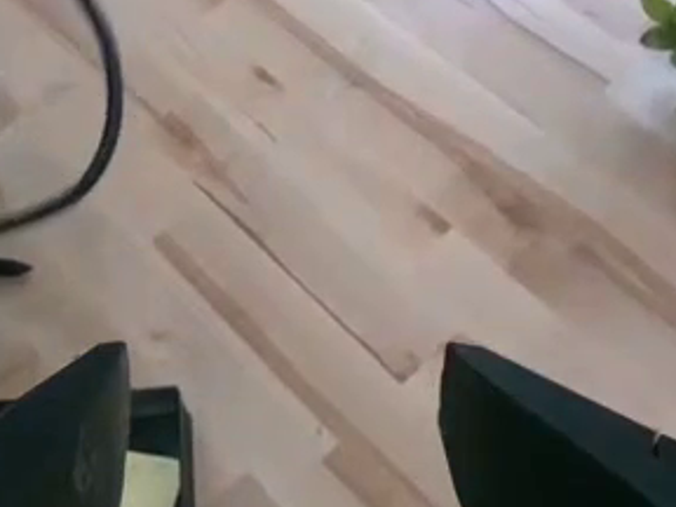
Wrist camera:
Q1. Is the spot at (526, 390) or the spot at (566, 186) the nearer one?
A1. spot at (526, 390)

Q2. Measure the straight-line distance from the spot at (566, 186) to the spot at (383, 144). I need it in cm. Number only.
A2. 10.6

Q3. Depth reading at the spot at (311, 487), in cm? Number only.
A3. 37.3

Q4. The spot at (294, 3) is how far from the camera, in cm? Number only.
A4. 51.5

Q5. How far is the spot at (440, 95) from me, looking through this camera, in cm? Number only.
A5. 48.4

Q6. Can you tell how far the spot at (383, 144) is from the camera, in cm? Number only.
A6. 46.6

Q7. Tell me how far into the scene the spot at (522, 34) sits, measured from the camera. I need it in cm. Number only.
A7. 50.8

